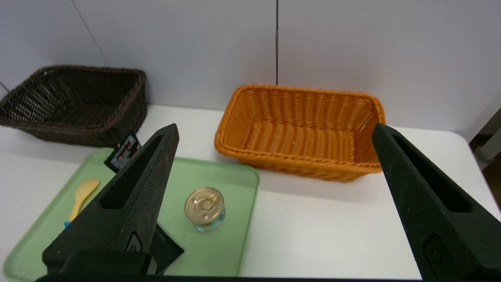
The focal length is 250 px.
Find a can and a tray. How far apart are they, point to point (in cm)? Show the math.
Can: at (204, 206), depth ≈ 41.9 cm
Tray: at (211, 257), depth ≈ 39.6 cm
Offset across the image ≈ 7.7 cm
Depth offset = 41.9 − 39.6 = 2.3 cm
Straight-line distance = √(offset across the image² + depth offset²) = √(7.7² + 2.3²) = 8.0 cm
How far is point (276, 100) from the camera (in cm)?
55.2
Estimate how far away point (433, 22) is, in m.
0.397
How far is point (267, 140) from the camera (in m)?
0.545
